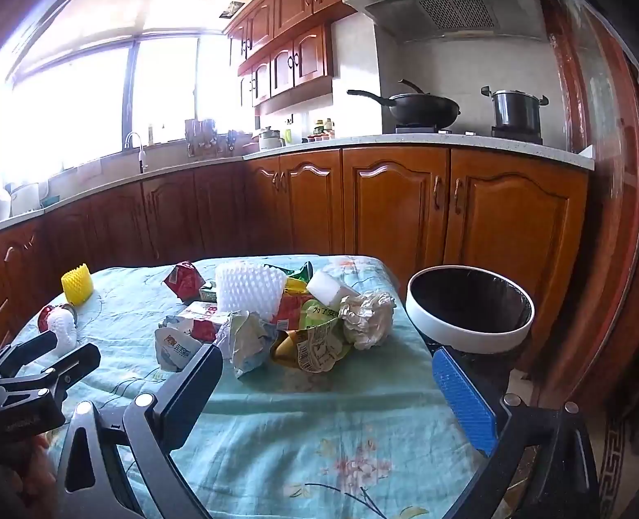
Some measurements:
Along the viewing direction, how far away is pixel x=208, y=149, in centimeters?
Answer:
Roughly 166.6 centimeters.
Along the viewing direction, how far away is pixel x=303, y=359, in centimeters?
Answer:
Roughly 19.6 centimeters.
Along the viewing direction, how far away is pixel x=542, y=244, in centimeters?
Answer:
Roughly 50.2 centimeters.
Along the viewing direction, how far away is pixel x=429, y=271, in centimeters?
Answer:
Roughly 38.7 centimeters.
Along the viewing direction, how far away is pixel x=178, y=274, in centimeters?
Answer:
Roughly 36.6 centimeters.
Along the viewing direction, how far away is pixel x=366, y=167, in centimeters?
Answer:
Roughly 89.2 centimeters.
